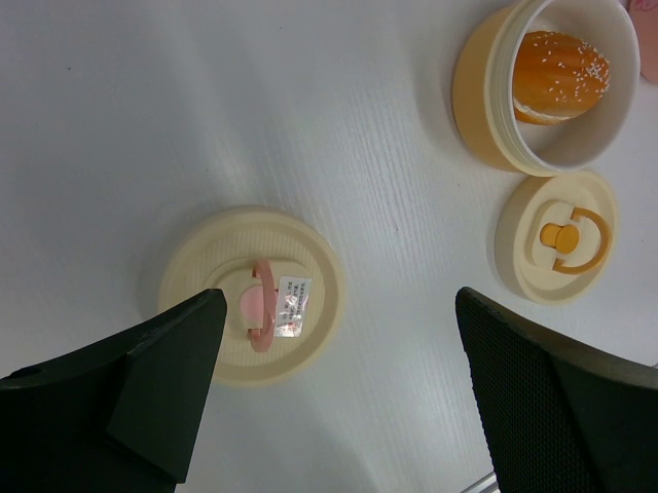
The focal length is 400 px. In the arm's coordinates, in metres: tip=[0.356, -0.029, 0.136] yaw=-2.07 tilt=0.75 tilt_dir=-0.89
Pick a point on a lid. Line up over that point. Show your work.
Lid: at (243, 252)
Going straight down, the gripper lands at: (281, 249)
Error right in the image ≈ -0.024 m
Error up in the image ≈ 0.000 m
Image right, in the arm's axes = (cos(yaw), sin(yaw)) = (cos(-2.07), sin(-2.07)) = (-0.479, -0.878)
Image up, in the arm's axes = (-sin(yaw), cos(yaw)) = (0.878, -0.479)
Move = error right × image right + error up × image up = -0.024 × (-0.479, -0.878) + 0.000 × (0.878, -0.479) = (0.011, 0.021) m
Goal = tip + move = (0.356, -0.029) + (0.011, 0.021) = (0.367, -0.008) m
Distance to move = √(0.011² + 0.021²) = 0.024 m
Lined up before the move (within 0.02 m)? 0.024 ≥ 0.02, so no
